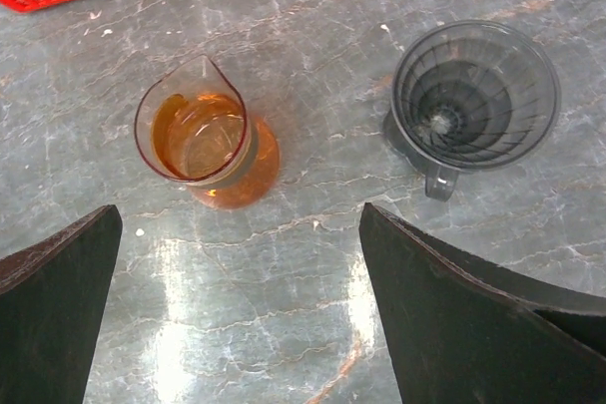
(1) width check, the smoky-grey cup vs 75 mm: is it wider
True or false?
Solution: true
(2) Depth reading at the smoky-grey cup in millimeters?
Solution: 333
